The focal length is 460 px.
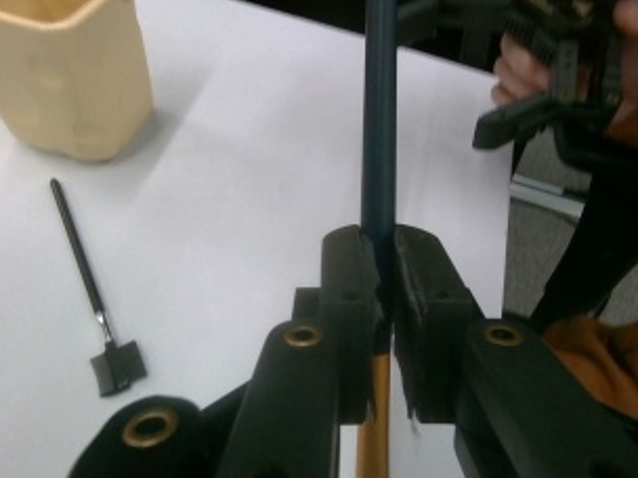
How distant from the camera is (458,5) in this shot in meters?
0.28

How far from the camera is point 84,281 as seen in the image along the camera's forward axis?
281mm

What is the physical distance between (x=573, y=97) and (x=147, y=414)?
9.40 inches

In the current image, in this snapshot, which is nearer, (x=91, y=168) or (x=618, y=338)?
(x=91, y=168)

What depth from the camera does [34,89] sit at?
278mm

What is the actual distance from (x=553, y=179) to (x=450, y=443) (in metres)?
1.41

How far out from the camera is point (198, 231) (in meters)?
0.32

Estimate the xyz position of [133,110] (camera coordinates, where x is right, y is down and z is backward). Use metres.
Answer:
(-0.134, -0.093, -0.333)

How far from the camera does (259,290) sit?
11.72 inches

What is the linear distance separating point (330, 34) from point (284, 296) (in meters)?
0.31

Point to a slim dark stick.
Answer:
[376, 110]

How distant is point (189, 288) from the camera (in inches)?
11.51

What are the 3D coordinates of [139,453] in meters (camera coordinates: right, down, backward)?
(-0.020, 0.024, -0.052)

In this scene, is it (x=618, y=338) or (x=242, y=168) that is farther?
(x=618, y=338)

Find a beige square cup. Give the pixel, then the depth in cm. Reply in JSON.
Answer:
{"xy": [51, 70], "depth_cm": 26.6}

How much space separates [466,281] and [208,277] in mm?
179

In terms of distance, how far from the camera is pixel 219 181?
13.58 inches

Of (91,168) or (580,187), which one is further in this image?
(580,187)

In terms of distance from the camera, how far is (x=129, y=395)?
251mm

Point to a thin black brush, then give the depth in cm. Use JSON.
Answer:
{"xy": [84, 267], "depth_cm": 28.7}
